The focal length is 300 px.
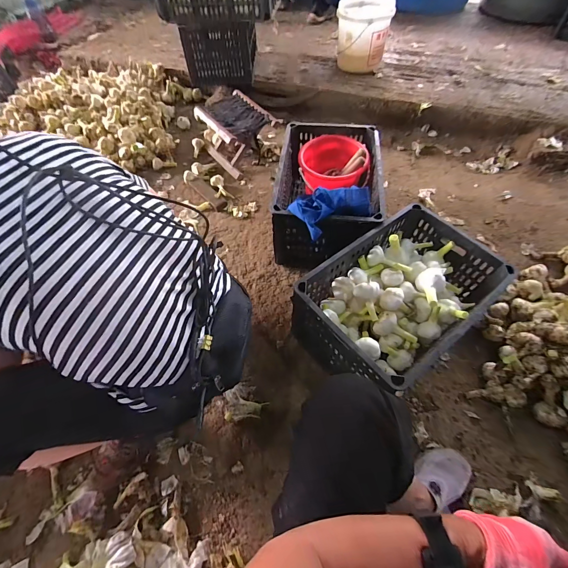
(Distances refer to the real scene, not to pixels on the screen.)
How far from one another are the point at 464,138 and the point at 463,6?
1452mm

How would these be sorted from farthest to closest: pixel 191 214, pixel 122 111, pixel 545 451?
pixel 122 111, pixel 191 214, pixel 545 451

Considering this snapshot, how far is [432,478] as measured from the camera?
23.20 inches

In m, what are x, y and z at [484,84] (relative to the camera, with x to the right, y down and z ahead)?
(0.914, -0.910, 1.371)

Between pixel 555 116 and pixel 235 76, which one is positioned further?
pixel 235 76

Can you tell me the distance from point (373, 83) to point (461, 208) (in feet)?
2.48

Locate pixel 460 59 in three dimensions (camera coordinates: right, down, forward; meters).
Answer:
(0.890, -1.135, 1.521)

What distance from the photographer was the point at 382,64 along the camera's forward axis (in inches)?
57.38

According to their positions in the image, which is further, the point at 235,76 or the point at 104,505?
the point at 235,76

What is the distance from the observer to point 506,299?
854 millimetres

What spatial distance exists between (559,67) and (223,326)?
1999mm

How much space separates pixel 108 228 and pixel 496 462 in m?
0.90

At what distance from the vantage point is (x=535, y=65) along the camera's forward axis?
1.42 m

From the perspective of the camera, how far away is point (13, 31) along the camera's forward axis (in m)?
1.86

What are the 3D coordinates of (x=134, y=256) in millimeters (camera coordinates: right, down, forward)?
(-245, -45, 492)

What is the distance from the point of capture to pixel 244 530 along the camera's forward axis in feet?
2.09

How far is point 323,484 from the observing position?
35.7 centimetres

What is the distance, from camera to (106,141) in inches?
49.65

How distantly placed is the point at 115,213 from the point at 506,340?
950 millimetres

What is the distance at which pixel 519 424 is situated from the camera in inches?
27.44

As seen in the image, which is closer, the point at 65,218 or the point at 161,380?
the point at 65,218

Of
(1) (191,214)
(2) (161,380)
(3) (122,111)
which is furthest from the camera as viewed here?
(3) (122,111)

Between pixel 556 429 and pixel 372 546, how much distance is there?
26.04 inches
